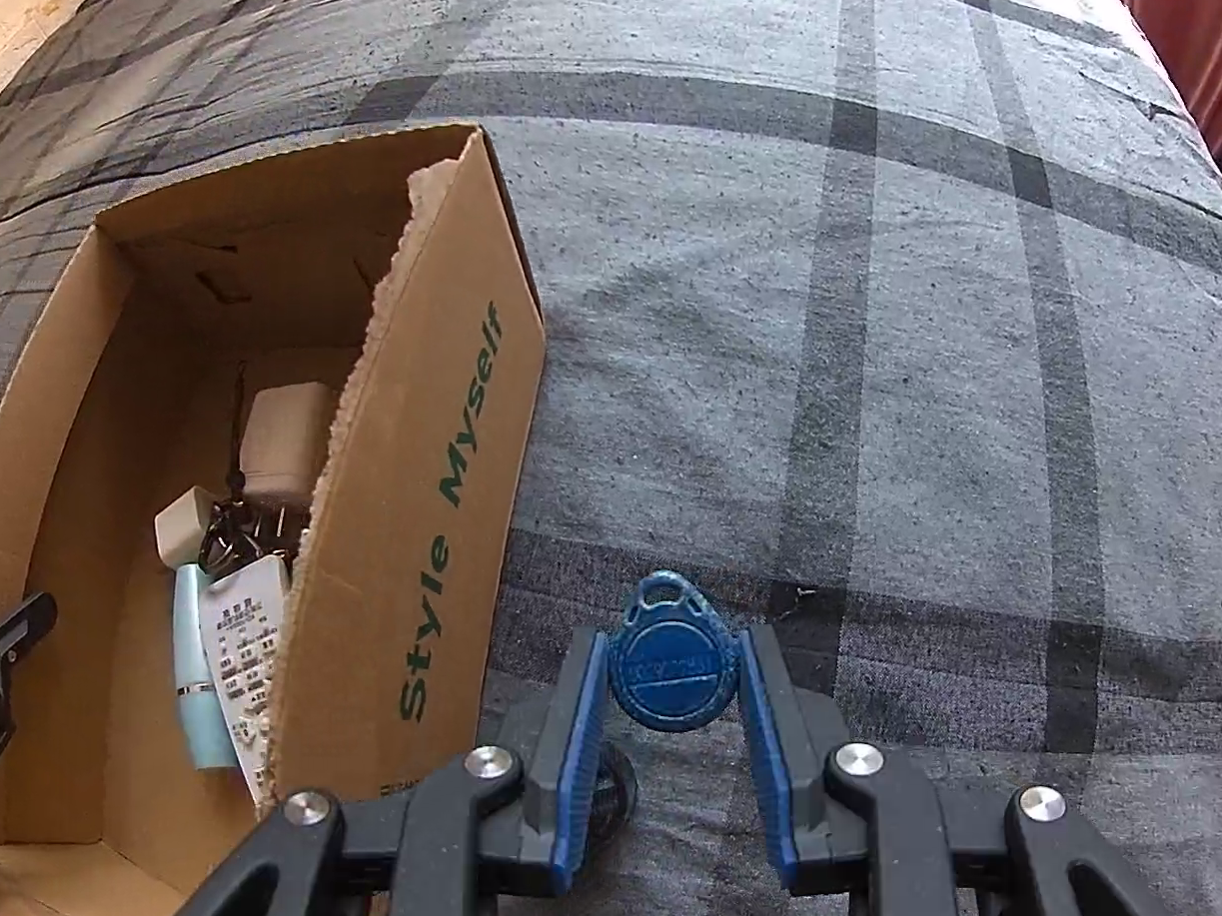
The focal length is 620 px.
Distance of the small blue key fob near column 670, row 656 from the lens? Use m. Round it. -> 0.12 meters
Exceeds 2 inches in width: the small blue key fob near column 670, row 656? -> no
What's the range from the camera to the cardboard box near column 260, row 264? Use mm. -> 210 millimeters
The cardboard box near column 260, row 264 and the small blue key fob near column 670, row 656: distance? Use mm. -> 239 millimeters
